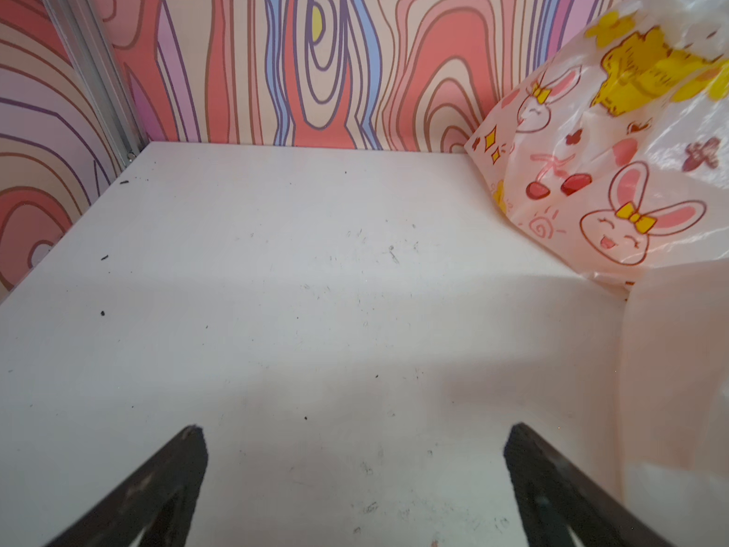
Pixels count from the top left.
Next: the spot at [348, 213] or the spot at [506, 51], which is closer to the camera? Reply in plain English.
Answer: In the comparison between the spot at [348, 213] and the spot at [506, 51], the closer to the camera is the spot at [348, 213].
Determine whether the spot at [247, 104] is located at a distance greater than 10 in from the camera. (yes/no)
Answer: yes
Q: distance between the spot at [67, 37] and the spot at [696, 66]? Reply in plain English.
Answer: As the crow flies, the spot at [67, 37] to the spot at [696, 66] is 23.2 in.
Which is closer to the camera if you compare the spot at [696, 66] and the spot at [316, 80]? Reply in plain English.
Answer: Depth-wise, of the spot at [696, 66] and the spot at [316, 80], the nearer is the spot at [696, 66].
